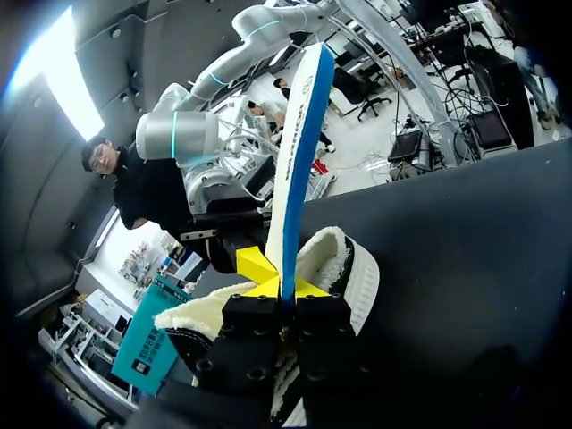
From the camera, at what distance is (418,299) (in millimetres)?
106

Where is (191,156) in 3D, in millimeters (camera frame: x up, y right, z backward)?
(99, -178, -310)

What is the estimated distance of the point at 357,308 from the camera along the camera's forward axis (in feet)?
0.388

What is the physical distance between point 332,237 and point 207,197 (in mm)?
156

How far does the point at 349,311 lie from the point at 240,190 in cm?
21.1

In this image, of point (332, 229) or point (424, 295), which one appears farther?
point (332, 229)

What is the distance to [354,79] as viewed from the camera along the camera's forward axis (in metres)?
2.230

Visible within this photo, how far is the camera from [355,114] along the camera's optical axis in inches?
124.52

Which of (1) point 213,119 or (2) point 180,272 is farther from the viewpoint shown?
(2) point 180,272

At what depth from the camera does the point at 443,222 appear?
12.6 centimetres

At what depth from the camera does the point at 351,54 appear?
106.03 inches

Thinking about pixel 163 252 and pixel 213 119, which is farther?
pixel 163 252

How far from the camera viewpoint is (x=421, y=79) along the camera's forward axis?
1.684 ft

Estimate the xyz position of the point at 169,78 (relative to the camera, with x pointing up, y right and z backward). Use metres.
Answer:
(2.604, -2.331, -2.485)

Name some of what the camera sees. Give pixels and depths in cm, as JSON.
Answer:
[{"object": "insole", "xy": [299, 134], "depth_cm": 7.5}, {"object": "shoe", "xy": [357, 278], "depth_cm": 13.0}]

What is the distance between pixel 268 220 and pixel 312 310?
0.153m

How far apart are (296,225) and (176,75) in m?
4.520

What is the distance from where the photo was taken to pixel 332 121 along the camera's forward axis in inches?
161.55
